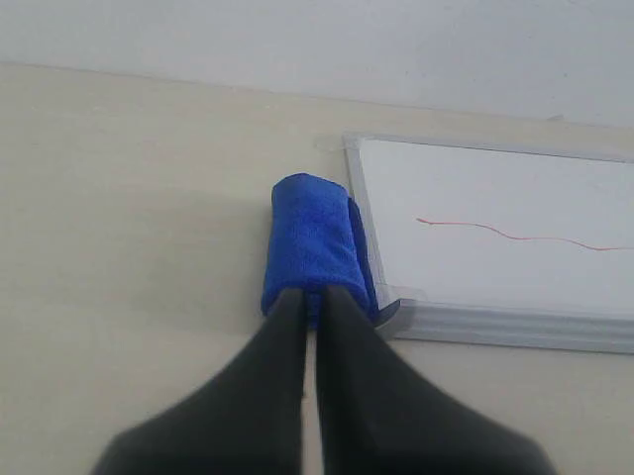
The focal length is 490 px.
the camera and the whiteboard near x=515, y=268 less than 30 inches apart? Yes.
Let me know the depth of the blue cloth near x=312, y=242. 14.2 inches.
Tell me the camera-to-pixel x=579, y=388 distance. 12.7 inches.
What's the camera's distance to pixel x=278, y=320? 3.8 inches.
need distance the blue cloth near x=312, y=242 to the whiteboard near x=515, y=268 7.2 inches.
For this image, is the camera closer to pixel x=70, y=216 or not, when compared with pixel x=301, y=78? Yes.
